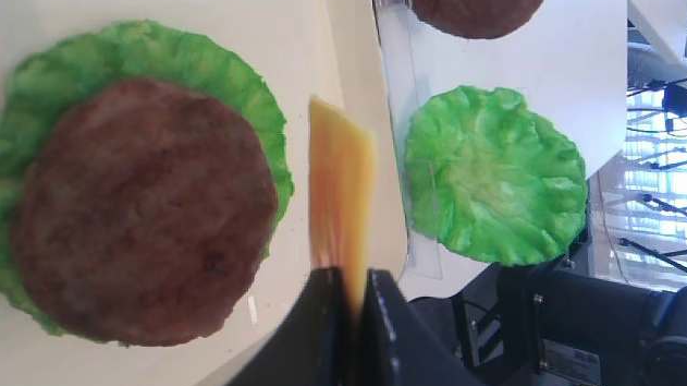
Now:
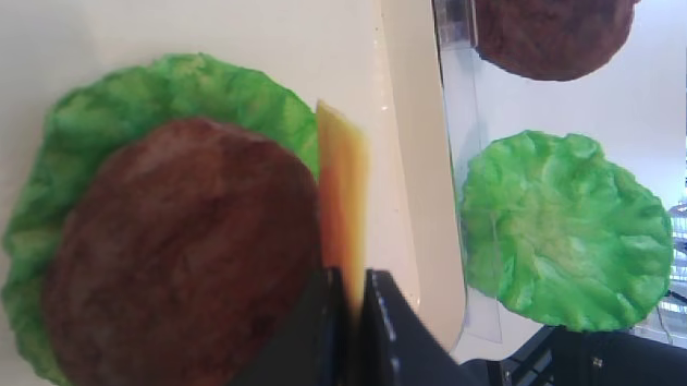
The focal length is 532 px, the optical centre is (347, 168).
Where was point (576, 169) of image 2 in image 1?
[503, 120]
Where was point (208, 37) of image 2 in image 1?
[153, 4]
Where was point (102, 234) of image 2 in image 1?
[61, 181]
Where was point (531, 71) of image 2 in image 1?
[462, 30]
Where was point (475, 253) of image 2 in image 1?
[417, 200]
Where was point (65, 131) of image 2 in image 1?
[25, 92]
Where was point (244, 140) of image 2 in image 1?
[187, 97]
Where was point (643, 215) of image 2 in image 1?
[561, 159]
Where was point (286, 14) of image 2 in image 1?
out of view
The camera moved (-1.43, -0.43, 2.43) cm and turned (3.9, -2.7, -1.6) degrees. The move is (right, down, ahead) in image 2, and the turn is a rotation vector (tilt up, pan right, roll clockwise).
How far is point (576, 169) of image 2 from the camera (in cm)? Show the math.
Match in image 1: (503, 120)
Lens distortion: small
Without the rotation = (503, 120) rotated by (-3.9, 2.7, 1.6) degrees = (531, 161)
Shift in x = 531 - 576 = -45 px
Pixels from centre = 531 - 347 = 184 px
Depth = (focal length * move right - pixels from centre * move ahead) / shift = (532 * (-1.43) - 184 * 2.43) / (-45) = (-760.76 - 447.12) / (-45) = -1207.88 / (-45) = 26.8 cm
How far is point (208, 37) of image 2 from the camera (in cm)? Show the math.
Match in image 1: (153, 4)
Lens distortion: small
Without the rotation = (153, 4) rotated by (-3.9, 2.7, 1.6) degrees = (188, 40)
Shift in x = 188 - 208 = -20 px
Pixels from centre = 188 - 347 = -159 px
Depth = (focal length * move right - pixels from centre * move ahead) / shift = (532 * (-1.43) - (-159) * 2.43) / (-20) = (-760.76 - (-386.37)) / (-20) = -374.39 / (-20) = 18.7 cm
